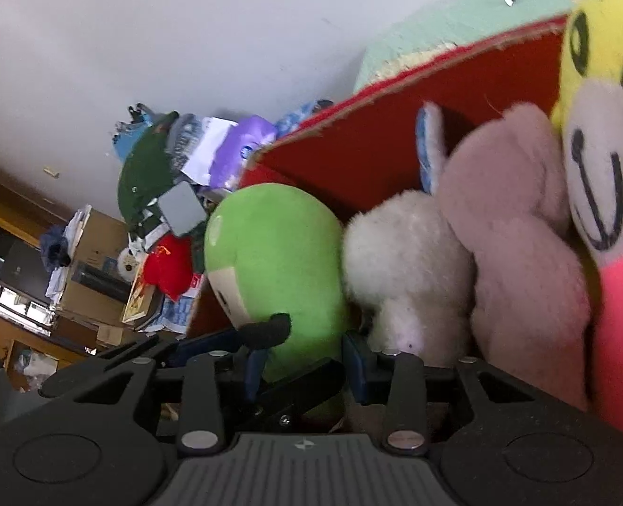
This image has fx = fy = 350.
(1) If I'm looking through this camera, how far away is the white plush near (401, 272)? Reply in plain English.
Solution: The depth is 14.4 centimeters.
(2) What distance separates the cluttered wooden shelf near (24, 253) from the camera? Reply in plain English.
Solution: Around 291.9 centimeters.
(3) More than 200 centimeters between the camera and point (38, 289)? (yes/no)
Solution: Yes
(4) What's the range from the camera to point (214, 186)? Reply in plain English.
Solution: Looks like 56.9 centimeters.
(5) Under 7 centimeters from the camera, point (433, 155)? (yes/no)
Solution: No
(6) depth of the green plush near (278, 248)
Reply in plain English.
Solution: Looks like 15.9 centimeters.
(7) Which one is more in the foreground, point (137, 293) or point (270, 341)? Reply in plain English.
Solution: Point (270, 341) is nearer.
